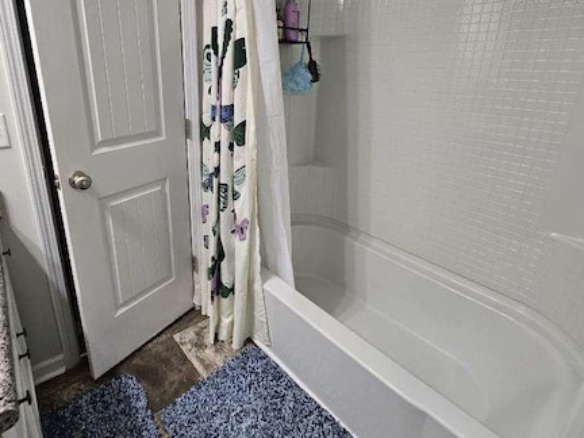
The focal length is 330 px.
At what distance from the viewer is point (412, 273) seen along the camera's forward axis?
1.71 metres

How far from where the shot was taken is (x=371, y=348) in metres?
1.21

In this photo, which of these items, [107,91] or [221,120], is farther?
[221,120]

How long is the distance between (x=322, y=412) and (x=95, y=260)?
1.05 metres

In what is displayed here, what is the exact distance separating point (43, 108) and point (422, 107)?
1.50 meters

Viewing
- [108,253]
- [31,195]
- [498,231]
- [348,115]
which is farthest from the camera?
[348,115]

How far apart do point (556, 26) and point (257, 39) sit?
1000 millimetres

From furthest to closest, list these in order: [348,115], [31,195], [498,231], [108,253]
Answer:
[348,115] > [498,231] > [108,253] > [31,195]

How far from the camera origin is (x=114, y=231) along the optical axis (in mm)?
1238

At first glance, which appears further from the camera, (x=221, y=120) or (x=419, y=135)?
(x=419, y=135)

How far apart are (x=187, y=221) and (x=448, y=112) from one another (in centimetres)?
126

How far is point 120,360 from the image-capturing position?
1.47m

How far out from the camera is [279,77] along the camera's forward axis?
1.18m

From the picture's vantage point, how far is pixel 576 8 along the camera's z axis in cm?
113

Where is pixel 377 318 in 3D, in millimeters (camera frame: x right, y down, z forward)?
(401, 475, 1816)

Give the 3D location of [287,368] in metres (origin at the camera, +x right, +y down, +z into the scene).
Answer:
(-0.04, 0.63, 1.54)

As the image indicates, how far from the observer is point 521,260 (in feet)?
4.78

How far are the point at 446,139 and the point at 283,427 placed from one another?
1325 millimetres

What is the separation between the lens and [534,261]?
1.43 m

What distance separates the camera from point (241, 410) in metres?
1.37

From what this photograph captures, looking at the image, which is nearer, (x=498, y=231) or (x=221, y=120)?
(x=221, y=120)

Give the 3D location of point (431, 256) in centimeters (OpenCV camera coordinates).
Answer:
(63, 15, 171)

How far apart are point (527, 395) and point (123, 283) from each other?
1.54 m
